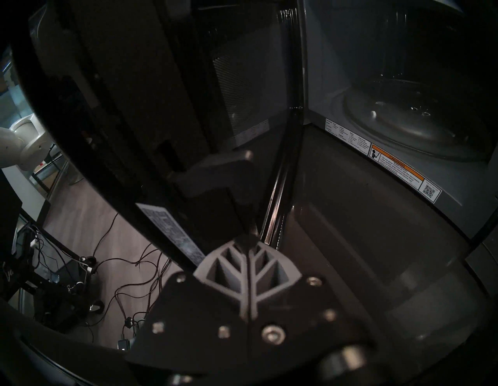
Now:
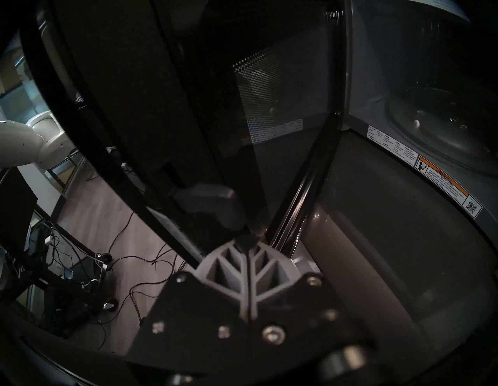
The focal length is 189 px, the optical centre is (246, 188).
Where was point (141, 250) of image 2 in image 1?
[125, 252]
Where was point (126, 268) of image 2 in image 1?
[111, 270]
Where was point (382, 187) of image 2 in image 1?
[335, 175]
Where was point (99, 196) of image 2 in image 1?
[82, 201]
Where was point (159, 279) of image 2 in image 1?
[143, 280]
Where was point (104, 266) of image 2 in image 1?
[89, 269]
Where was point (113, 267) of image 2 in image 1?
[98, 270]
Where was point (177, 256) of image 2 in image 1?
[161, 256]
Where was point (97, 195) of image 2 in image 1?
[80, 199]
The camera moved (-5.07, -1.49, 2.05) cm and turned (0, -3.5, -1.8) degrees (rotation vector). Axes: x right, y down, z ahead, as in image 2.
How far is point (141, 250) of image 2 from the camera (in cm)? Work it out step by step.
Same point in image 1: (125, 252)
Lens distortion: too large to triangulate
Depth by eye ~ 138.4 cm
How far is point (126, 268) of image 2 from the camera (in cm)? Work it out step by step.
Same point in image 1: (111, 270)
Lens distortion: too large to triangulate
Depth by eye ~ 128.9 cm
